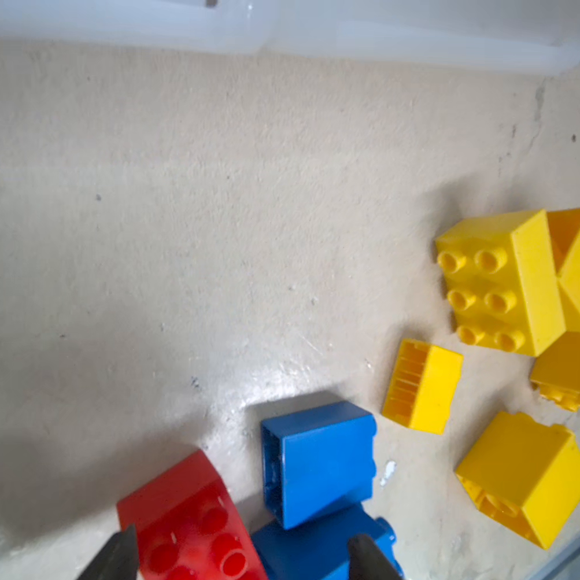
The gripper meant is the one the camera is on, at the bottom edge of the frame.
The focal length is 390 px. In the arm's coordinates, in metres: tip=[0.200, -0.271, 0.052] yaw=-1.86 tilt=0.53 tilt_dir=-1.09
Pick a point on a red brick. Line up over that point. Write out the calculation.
Red brick: pixel (188, 522)
Spot straight below the gripper: (214, 520)
Gap right in the image ≈ -0.007 m
Gap up in the image ≈ 0.000 m
Image right, in the arm's axes = (cos(yaw), sin(yaw)) = (cos(-1.86), sin(-1.86)) = (-0.285, -0.958)
Image up, in the arm's axes = (-sin(yaw), cos(yaw)) = (0.958, -0.285)
Move = gap right · image right + gap up · image up = -0.007 · (-0.285, -0.958) + 0.000 · (0.958, -0.285) = (0.002, 0.007) m
New position = tip + move = (0.200, -0.271) + (0.002, 0.007) = (0.202, -0.264) m
Distance to move = √(0.002² + 0.007²) = 0.007 m
Lined up before the move (within 0.02 m)? 0.007 < 0.02, so yes
